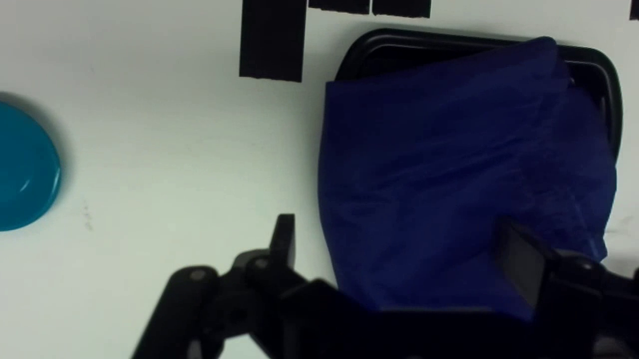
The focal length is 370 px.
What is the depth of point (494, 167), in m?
0.28
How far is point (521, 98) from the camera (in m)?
0.27
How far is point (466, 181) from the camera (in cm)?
27.5
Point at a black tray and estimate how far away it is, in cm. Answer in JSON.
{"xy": [391, 50], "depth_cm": 27.7}
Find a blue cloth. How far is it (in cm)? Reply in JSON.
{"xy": [465, 143], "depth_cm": 26.6}
